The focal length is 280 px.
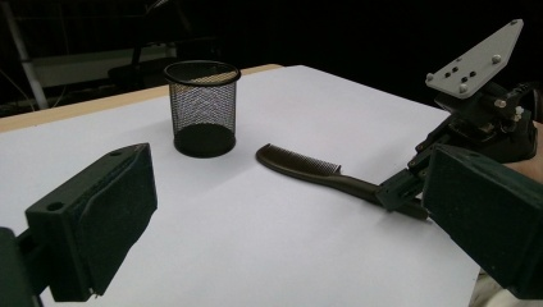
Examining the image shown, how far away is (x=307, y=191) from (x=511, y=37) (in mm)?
225

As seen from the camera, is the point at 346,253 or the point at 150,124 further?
the point at 150,124

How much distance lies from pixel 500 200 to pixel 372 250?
207 millimetres

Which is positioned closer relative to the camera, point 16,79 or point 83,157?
point 83,157

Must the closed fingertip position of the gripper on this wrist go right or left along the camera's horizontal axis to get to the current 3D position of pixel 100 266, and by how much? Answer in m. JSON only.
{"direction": "left", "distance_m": 0.050}

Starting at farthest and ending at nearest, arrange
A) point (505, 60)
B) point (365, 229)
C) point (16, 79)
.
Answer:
point (16, 79) → point (365, 229) → point (505, 60)

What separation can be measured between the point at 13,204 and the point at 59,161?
2.75 inches

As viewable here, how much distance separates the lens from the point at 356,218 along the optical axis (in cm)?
28.8

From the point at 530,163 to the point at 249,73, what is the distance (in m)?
0.59

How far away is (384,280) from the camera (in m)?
0.23

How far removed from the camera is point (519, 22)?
0.743 ft

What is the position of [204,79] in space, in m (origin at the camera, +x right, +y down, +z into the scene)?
(-0.085, -0.094, 0.354)

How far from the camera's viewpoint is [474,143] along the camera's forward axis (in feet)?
0.79

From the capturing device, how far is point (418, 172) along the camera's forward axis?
27.6 centimetres

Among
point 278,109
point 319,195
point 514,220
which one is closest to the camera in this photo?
point 514,220

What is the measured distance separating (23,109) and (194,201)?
72.87 inches

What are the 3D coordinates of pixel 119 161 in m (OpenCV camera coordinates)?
(-0.042, 0.002, 0.076)

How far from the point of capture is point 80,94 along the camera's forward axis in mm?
1843

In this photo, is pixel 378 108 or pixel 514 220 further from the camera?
pixel 378 108

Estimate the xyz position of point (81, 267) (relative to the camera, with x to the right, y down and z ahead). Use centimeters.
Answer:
(-4.1, 2.5, 6.0)

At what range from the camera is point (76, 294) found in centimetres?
6.1

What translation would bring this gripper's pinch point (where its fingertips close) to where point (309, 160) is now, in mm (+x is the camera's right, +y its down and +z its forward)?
(39, 7, 244)

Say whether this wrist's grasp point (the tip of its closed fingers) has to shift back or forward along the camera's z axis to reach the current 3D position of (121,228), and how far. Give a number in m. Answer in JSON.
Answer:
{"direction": "back", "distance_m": 0.038}

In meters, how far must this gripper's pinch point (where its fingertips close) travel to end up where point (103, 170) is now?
0.07

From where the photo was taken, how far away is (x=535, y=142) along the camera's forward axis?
23.0cm

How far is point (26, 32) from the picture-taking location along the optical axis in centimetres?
144.7

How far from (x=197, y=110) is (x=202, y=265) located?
0.552 feet
